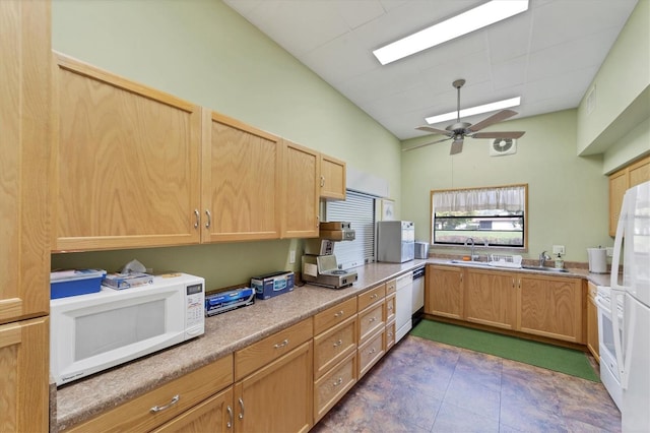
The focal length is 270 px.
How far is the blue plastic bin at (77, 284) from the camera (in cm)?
109.3
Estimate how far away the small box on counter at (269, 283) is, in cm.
224.0
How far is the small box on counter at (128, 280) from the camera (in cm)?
126.9
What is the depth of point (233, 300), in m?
1.863
